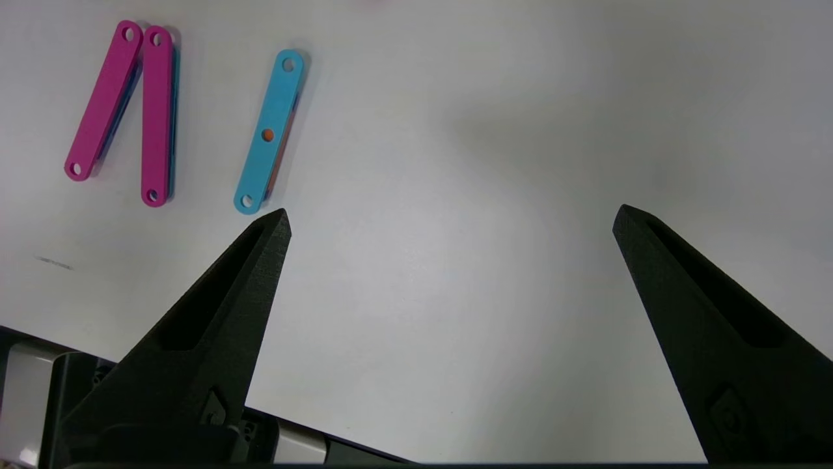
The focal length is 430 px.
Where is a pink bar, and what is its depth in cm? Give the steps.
Pixel: (157, 72)
Endpoints: (155, 206), (158, 27)
Size in the image = sqrt((158 - 155)^2 + (206 - 27)^2) = 179 px
Actual size: about 12.8 cm
Depth = focal length * actual size / size in the image = 430 * 12.8 / 179 = 30.7 cm
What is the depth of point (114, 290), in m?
0.35
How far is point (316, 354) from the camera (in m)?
0.34
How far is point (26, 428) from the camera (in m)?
0.46
